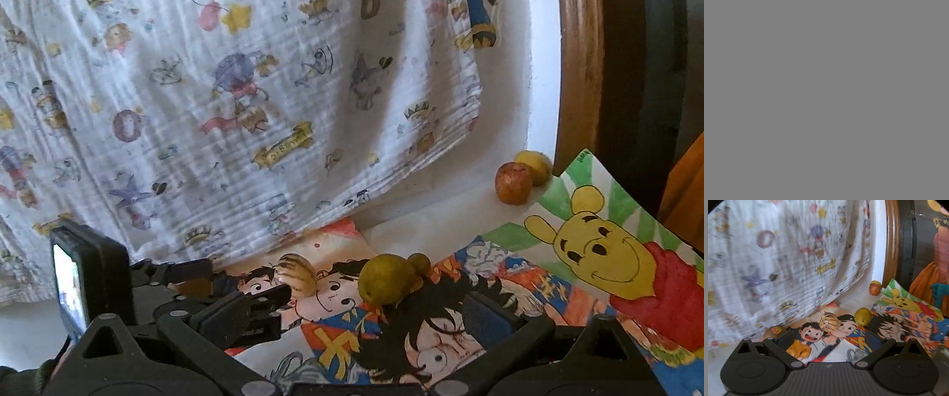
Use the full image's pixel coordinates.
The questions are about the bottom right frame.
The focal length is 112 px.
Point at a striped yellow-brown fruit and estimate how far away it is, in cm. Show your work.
Position in the image: (829, 322)
Edges: (820, 318), (838, 327)
Apparent size = √((838 - 820)² + (327 - 318)²) = 20 px
Real size ≈ 5.4 cm
Distance from the camera = focal length · real size / apparent size = 112 · 5.4 / 20 = 30.2 cm
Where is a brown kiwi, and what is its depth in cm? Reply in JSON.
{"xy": [775, 331], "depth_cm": 22.2}
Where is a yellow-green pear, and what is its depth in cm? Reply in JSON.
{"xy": [863, 318], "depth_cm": 30.4}
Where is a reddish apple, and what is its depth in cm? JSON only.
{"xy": [874, 289], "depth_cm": 52.2}
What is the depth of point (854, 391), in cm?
3.9
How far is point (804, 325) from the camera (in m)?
0.32
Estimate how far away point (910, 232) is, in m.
0.50
